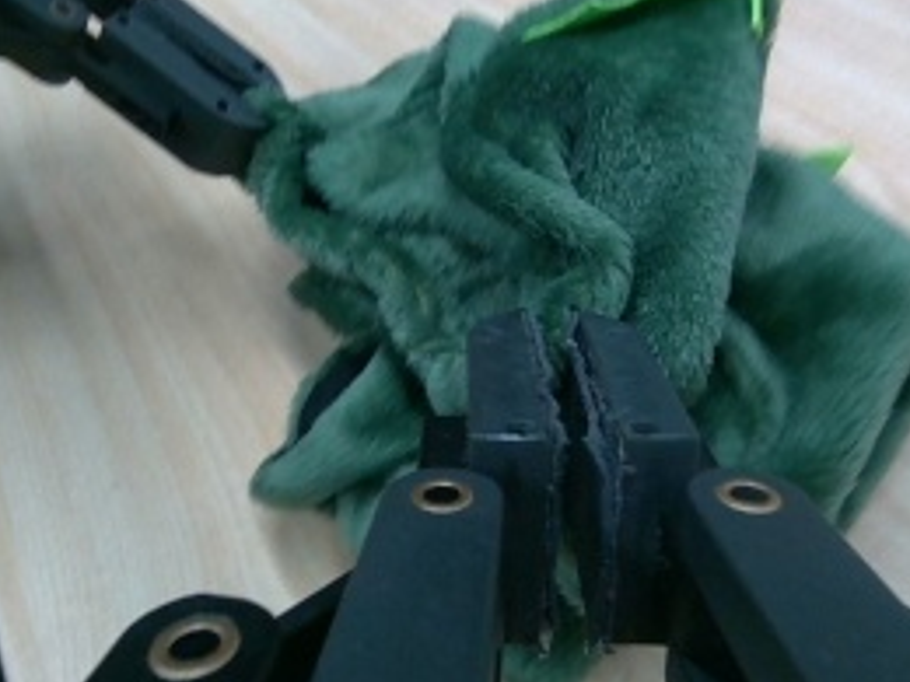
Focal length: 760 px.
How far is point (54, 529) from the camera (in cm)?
19.1
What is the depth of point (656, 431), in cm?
7.7
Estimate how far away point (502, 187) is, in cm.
13.9
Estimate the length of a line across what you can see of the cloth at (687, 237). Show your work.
Actual size ≈ 12.1 cm
Edges: (297, 251), (899, 230)
Size in the image = √((899 − 297)² + (251 − 230)²) = 602 px
